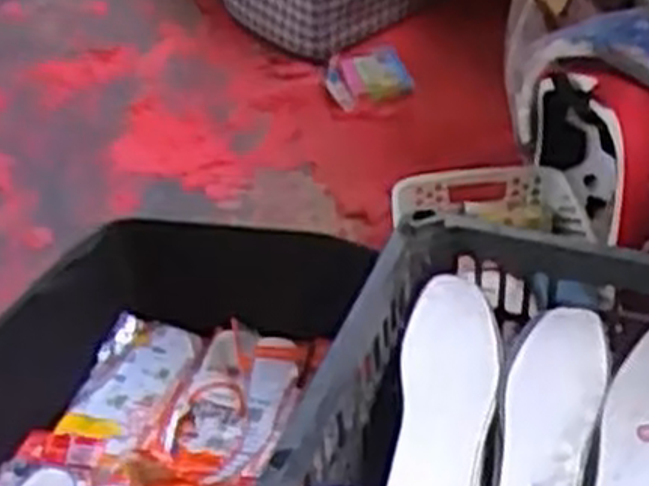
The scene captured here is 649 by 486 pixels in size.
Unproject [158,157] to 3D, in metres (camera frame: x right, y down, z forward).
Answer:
(-0.222, -0.115, 1.559)

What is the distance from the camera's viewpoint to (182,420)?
1075 millimetres

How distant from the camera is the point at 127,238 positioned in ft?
3.619

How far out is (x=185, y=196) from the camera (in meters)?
1.423

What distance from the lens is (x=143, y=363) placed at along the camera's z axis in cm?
113.1

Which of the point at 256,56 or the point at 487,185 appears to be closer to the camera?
the point at 487,185

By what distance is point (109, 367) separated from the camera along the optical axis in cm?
113.0

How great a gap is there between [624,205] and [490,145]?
0.251 meters

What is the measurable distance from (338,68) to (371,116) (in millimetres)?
125

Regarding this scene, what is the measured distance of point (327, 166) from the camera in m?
1.438

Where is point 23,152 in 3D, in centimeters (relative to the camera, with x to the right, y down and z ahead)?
(-39.9, -11.9, 153.9)

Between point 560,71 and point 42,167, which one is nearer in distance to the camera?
point 560,71

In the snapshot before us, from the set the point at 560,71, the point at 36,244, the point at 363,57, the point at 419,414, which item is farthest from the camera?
the point at 363,57

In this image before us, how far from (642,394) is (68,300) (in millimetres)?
593

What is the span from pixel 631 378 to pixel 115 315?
1.787 feet

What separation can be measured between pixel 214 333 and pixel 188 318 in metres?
0.030

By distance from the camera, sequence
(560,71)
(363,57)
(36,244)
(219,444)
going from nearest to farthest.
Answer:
(219,444), (560,71), (36,244), (363,57)

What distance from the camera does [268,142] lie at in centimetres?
153.0

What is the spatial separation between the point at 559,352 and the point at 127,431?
16.65 inches

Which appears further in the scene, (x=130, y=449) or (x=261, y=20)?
(x=261, y=20)

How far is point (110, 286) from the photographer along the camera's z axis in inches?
45.31

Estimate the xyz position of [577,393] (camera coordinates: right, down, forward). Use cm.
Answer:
(18.3, 10.9, 83.7)

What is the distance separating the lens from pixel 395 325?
91.7 centimetres
